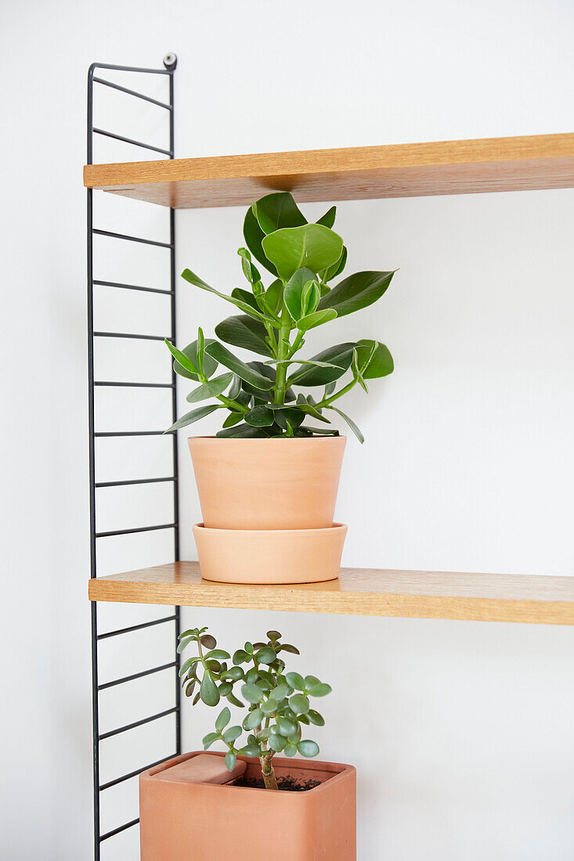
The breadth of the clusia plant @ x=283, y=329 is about 0.20 m.
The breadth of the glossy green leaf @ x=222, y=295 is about 0.05 m.
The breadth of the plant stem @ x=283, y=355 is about 0.01 m.
